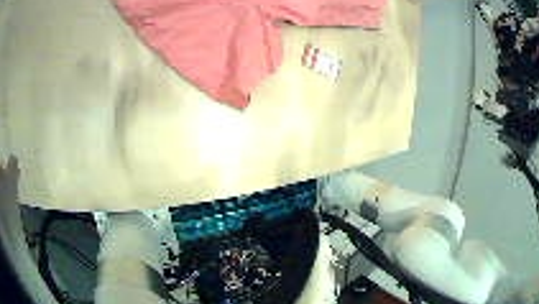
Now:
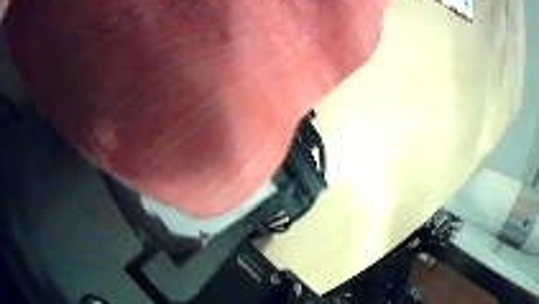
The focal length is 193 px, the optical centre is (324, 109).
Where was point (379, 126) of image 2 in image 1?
[274, 107]
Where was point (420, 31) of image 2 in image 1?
[297, 79]
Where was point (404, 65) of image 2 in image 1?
[288, 89]
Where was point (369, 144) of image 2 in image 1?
[269, 112]
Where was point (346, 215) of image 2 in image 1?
[255, 139]
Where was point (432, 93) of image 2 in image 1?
[301, 104]
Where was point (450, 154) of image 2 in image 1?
[316, 142]
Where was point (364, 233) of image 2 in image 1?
[262, 158]
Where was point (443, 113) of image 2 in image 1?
[308, 116]
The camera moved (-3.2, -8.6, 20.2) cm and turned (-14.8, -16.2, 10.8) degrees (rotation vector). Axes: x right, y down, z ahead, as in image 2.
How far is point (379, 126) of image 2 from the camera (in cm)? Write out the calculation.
In image 1: (274, 107)
Lens distortion: small
Corrected for the turn = (274, 107) rotated by (14.8, 16.2, -10.8) degrees = (325, 61)
Shift in y = 61 - 126 = -65 px
Pixels from centre = 61 - 109 = -48 px
Depth = (focal length × move down - pixels from centre × move ahead) / shift = (193 × (-8.6) - (-48) × 20.2) / (-65) = (-1659.8 - (-969.6)) / (-65) = -690.2 / (-65) = 10.6 cm
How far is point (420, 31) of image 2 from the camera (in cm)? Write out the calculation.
In image 1: (297, 79)
Lens distortion: too large to triangulate
Depth ≈ 10.7 cm
